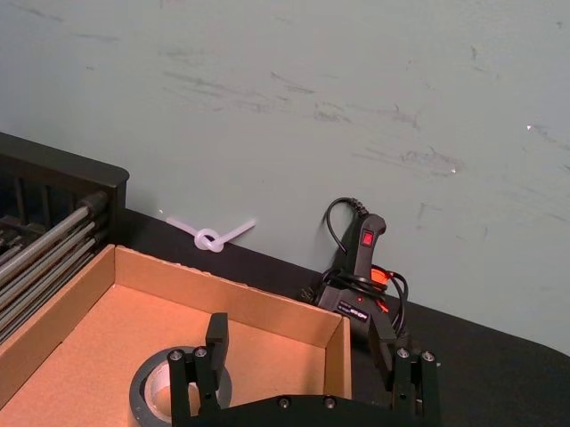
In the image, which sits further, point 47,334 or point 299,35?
point 299,35

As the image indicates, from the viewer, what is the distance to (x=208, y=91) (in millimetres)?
312

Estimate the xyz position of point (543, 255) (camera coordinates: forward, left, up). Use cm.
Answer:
(32.3, -23.9, -3.5)

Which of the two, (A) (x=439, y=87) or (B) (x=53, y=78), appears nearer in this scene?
(A) (x=439, y=87)

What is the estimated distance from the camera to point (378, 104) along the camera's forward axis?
289mm

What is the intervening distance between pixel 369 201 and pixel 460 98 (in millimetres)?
114

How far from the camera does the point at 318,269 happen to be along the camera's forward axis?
1.251ft

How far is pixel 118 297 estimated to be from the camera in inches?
11.24

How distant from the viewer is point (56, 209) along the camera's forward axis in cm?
29.6

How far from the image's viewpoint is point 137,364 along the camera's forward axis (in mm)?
242

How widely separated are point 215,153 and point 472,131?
0.749 feet

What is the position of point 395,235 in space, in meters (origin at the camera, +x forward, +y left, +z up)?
(0.343, -0.106, -0.016)

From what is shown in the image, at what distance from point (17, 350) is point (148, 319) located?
0.09m

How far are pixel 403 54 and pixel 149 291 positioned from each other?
0.28 m

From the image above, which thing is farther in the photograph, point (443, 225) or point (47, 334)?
point (443, 225)

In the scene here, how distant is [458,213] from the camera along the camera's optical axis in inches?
12.60

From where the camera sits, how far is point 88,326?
0.842 feet

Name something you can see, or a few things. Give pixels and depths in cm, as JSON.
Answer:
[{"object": "roll", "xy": [158, 388], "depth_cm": 22.5}]
